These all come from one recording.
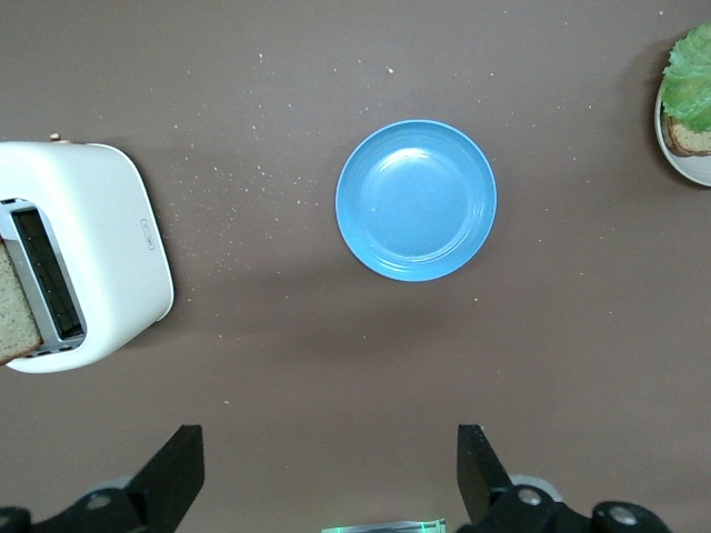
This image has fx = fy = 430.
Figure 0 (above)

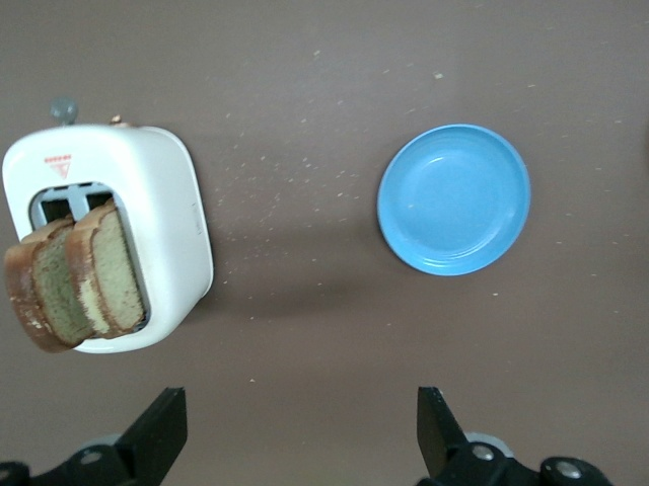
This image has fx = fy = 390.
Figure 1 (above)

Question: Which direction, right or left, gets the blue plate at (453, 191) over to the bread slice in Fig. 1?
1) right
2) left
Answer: 2

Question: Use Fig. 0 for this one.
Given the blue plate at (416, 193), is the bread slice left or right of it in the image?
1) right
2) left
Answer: 2

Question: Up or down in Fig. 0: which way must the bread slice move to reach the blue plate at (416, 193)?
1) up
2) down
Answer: 1

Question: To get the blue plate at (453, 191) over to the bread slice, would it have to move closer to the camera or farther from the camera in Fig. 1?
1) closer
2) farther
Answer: 1

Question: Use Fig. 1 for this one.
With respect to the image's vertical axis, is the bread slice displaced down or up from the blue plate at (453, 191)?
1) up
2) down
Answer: 2

